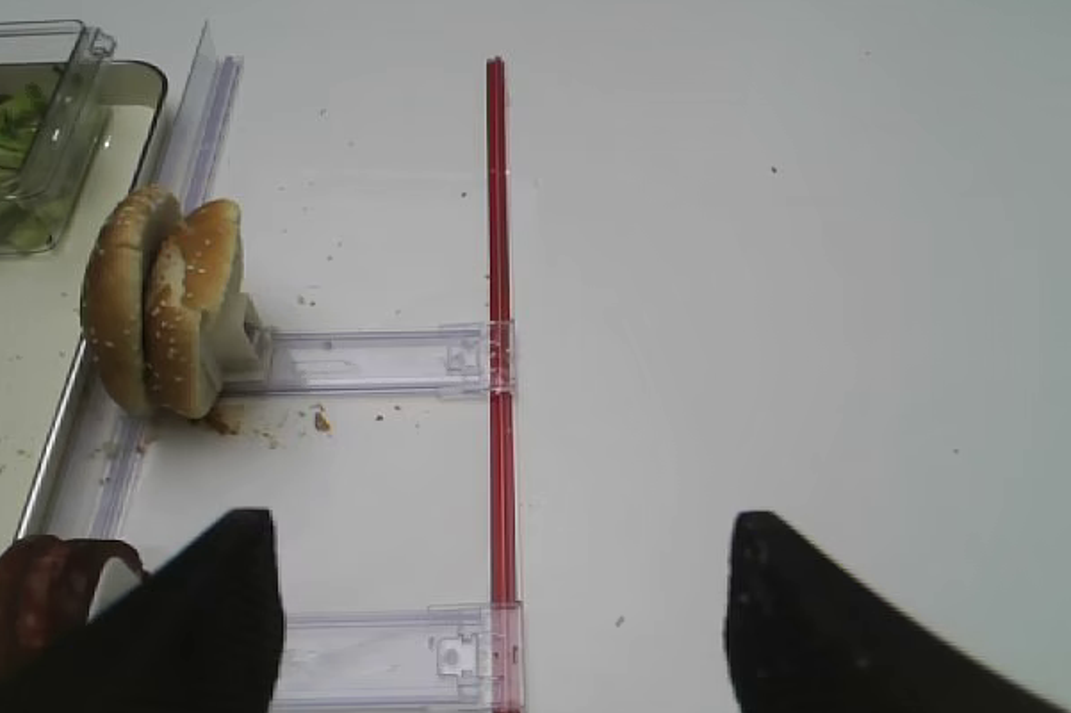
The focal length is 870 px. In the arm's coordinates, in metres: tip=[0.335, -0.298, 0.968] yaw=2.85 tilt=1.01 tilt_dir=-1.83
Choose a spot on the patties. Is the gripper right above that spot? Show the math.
Patties: at (36, 598)
Going straight down, the gripper lands: below the image
Error right in the image ~ -0.155 m
Error up in the image ~ 0.053 m
Image right, in the arm's axes = (cos(yaw), sin(yaw)) = (cos(2.85), sin(2.85)) = (-0.958, 0.287)
Image up, in the arm's axes = (-sin(yaw), cos(yaw)) = (-0.287, -0.958)
Move = error right * image right + error up * image up = -0.155 * (-0.958, 0.287) + 0.053 * (-0.287, -0.958) = (0.133, -0.095) m
Goal = tip + move = (0.335, -0.298) + (0.133, -0.095) = (0.468, -0.393) m
Distance to move = sqrt(0.133**2 + (-0.095)**2) = 0.163 m
Lined up (within 0.02 m)? 0.163 >= 0.02, so no
